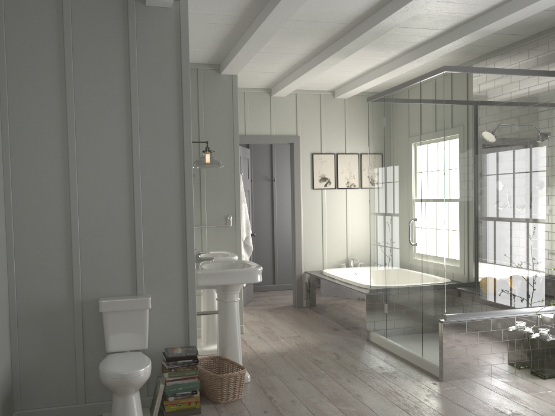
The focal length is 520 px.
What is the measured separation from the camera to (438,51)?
4785 mm

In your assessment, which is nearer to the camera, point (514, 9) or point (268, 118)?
point (514, 9)

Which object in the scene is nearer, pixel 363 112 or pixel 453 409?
pixel 453 409

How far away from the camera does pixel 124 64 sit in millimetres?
3385

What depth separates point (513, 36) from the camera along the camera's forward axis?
4771 mm

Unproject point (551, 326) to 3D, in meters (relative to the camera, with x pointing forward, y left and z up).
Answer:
(4.26, -2.17, -0.94)

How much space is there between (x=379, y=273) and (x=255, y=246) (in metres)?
3.20

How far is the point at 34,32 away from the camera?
3.22 m

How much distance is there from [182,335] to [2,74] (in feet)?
6.63

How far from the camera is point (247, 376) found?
156 inches

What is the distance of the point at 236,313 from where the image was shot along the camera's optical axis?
3.98 metres

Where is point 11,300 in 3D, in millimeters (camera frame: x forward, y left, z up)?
(3182, 1668, -579)

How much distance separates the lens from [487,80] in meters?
4.10

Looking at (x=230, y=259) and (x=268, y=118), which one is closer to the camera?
(x=230, y=259)

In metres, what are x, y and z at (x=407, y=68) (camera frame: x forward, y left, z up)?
(5.38, -1.30, 1.40)

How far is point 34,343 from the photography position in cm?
323

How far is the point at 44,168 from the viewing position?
3.24 meters

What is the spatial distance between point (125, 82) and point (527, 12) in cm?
286

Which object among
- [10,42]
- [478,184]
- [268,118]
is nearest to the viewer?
[10,42]

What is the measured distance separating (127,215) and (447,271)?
94.3 inches

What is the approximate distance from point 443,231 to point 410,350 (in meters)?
1.15

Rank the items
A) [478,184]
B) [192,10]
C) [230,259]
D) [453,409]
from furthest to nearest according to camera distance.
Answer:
[230,259] > [478,184] > [192,10] > [453,409]

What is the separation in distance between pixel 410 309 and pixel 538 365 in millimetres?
1005
